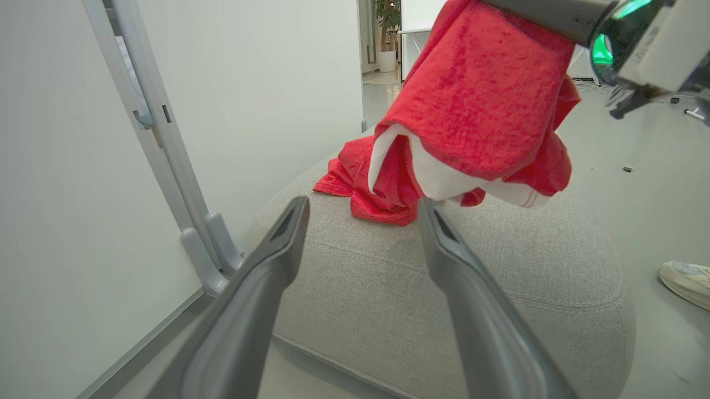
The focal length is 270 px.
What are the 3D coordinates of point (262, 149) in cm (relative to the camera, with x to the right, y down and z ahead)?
(-25.8, -11.8, 75.7)

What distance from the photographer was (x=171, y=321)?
58.1cm

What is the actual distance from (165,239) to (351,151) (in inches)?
17.35

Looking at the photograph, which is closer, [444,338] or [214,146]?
[444,338]

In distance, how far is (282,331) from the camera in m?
0.460

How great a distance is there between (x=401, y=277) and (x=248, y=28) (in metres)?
0.675

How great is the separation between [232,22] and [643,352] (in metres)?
1.076

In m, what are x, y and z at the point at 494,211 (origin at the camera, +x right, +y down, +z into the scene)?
(0.179, 0.026, 0.351)

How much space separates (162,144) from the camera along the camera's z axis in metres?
0.520

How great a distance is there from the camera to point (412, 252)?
32.8cm

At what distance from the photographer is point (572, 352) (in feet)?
0.839

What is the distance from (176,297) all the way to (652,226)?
1324 mm

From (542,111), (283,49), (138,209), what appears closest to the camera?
(542,111)

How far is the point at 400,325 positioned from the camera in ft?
1.051

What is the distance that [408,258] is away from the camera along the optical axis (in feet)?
1.068

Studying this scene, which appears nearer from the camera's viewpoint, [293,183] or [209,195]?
[293,183]

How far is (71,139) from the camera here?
39.1 cm
